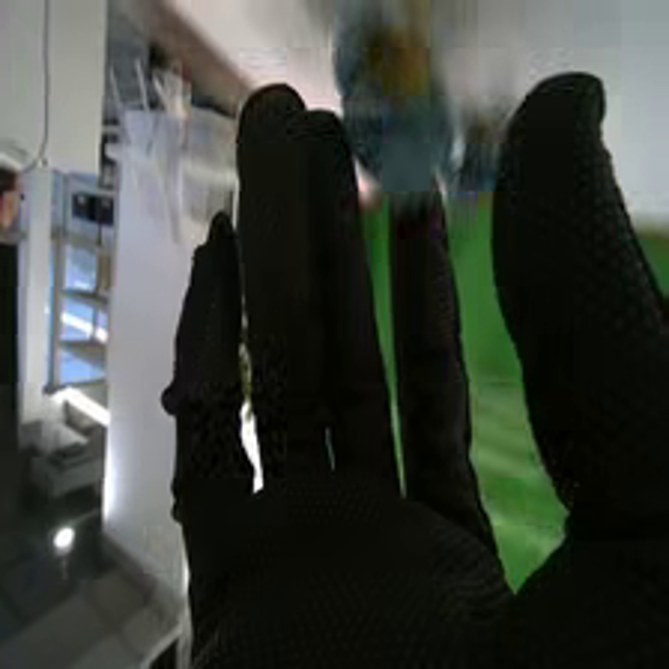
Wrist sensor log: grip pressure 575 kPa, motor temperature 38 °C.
**Question:** Does the spot at (162, 276) lie farther from the camera than the spot at (85, 225)? (Y/N)
**Answer:** N

**Question:** Compute the depth of the dim floor at (52, 598) in camera coordinates.
**Answer:** 9.5 ft

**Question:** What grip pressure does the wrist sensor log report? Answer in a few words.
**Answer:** 575 kPa

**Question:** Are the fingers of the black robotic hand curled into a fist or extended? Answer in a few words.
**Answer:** extended

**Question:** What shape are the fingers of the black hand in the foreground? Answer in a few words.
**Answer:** long with rounded tips

**Question:** Any idea how far the spot at (488, 383) is from the dim floor at (52, 598)?
**Answer:** 12.1 ft

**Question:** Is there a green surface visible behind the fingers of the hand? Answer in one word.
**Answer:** Yes

